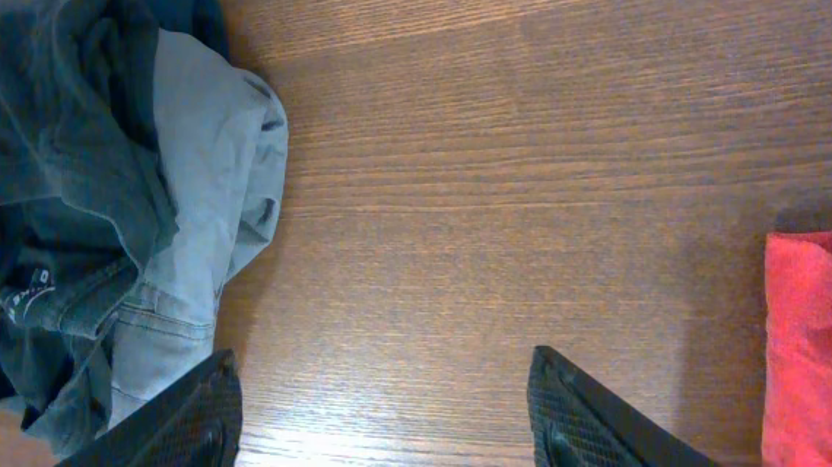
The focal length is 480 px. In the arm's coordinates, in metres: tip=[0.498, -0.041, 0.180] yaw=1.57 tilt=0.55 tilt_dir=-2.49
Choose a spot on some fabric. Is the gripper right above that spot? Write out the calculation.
Fabric: at (810, 257)
Where the gripper would land: (499, 256)
Error right in the image ~ 0.136 m
Error up in the image ~ 0.010 m
Image right, in the arm's axes = (cos(yaw), sin(yaw)) = (cos(1.57), sin(1.57)) = (0.001, 1.000)
Image up, in the arm's axes = (-sin(yaw), cos(yaw)) = (-1.000, 0.001)
Move = error right * image right + error up * image up = 0.136 * (0.001, 1.000) + 0.010 * (-1.000, 0.001) = (-0.010, 0.136) m
New position = tip + move = (0.498, -0.041) + (-0.010, 0.136) = (0.488, 0.095) m
Distance to move = sqrt((-0.010)**2 + 0.136**2) = 0.136 m
Lined up (within 0.02 m)? 0.136 >= 0.02, so no
